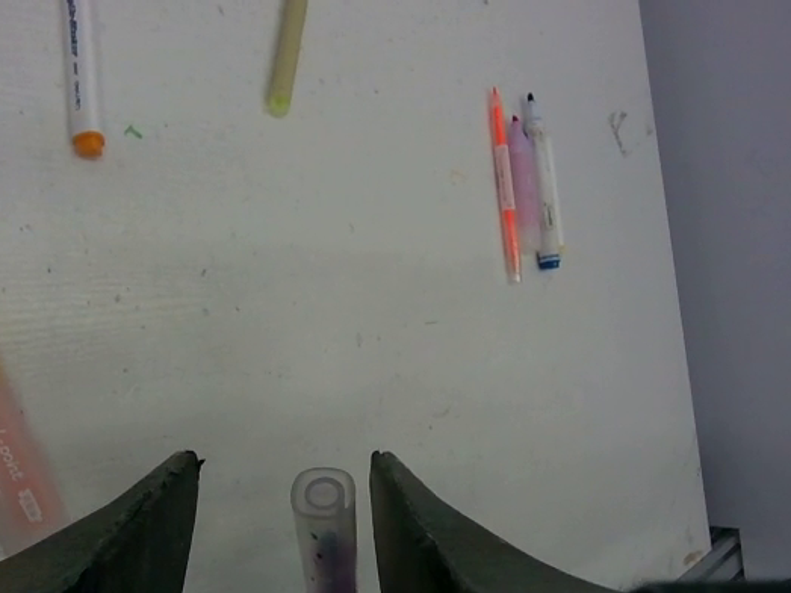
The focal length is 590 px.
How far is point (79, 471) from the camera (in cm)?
24.0
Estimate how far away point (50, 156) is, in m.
0.241
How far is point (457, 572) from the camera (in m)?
0.078
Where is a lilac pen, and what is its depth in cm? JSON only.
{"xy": [521, 147], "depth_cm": 44.2}
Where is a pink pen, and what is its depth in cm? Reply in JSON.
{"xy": [14, 487], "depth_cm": 21.3}
